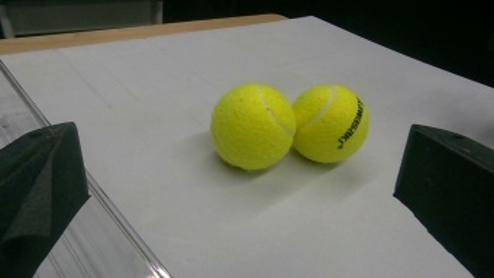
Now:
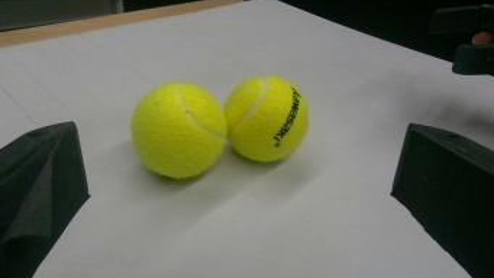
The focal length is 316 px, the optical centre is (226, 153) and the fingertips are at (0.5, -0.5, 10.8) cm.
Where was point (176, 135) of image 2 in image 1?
[257, 128]
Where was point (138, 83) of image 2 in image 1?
[202, 85]
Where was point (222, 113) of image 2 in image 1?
[293, 114]
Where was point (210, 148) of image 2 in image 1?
[283, 144]
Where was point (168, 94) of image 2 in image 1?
[251, 93]
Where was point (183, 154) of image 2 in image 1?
[261, 146]
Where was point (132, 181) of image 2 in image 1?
[205, 169]
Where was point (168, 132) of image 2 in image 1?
[250, 125]
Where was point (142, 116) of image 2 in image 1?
[226, 110]
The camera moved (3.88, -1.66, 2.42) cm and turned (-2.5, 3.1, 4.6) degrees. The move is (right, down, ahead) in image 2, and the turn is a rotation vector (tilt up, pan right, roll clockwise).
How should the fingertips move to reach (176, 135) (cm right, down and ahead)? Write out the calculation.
In image 1: (257, 128)
Lens distortion: small
Without the rotation = (257, 128) rotated by (2.5, -3.1, -4.6) degrees = (237, 112)
Disparity in x = 237 - 176 = 61 px
Pixels from centre = 237 - 226 = 11 px
Depth = (focal length · move right - pixels from centre · move ahead) / disparity = (316 · 3.88 - 11 · 2.42) / 61 = (1226.08 - 26.62) / 61 = 1199.46 / 61 = 19.7 cm
Right of the camera = (x - centre x) · depth / focal length = (176 - 226) · 19.7 / 316 = -3.1 cm
Down from the camera = (y - centre y) · depth / focal length = (135 - 153) · 19.7 / 316 = -1.1 cm
Offset = (right, down, depth) - fingertips = (-3.1, -1.1, 19.7) - (0.5, -0.5, 10.8) = (-3.6, -0.6, 8.9) cm
If I closed now, would that point be between the fingertips? no
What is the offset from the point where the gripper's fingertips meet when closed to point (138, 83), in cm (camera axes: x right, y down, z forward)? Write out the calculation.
In image 1: (202, 85)
Lens distortion: small
Without the rotation = (202, 85) rotated by (2.5, -3.1, -4.6) degrees = (178, 73)
Disparity in x = 178 - 138 = 40 px
Pixels from centre = 178 - 226 = -48 px
Depth = (focal length · move right - pixels from centre · move ahead) / disparity = (316 · 3.88 - (-48) · 2.42) / 40 = (1226.08 - (-116.16)) / 40 = 1342.24 / 40 = 33.6 cm
Right of the camera = (x - centre x) · depth / focal length = (138 - 226) · 33.6 / 316 = -9.4 cm
Down from the camera = (y - centre y) · depth / focal length = (83 - 153) · 33.6 / 316 = -7.4 cm
Offset = (right, down, depth) - fingertips = (-9.4, -7.4, 33.6) - (0.5, -0.5, 10.8) = (-9.9, -6.9, 22.8) cm
If I closed now, would that point be between the fingertips? no
